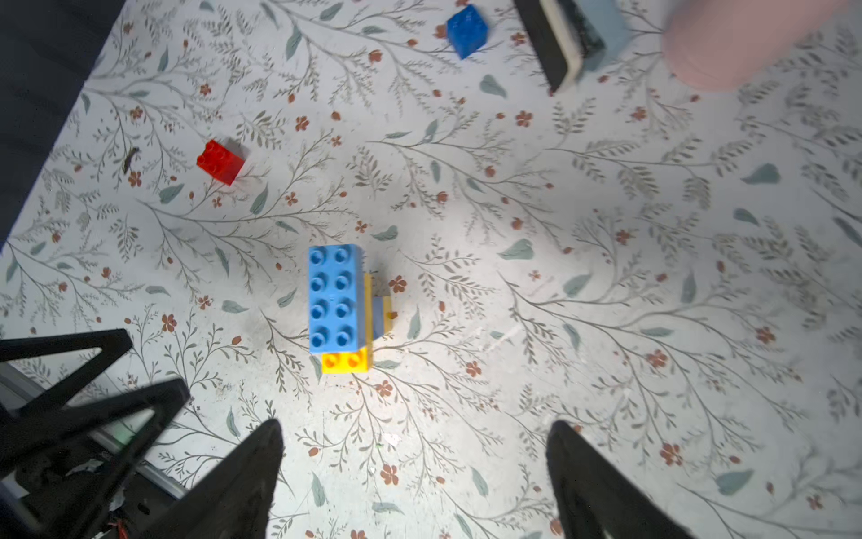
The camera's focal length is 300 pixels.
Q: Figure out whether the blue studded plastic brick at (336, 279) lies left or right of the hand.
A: Left
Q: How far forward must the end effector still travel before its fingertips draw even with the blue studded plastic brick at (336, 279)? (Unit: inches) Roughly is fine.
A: About 4 in
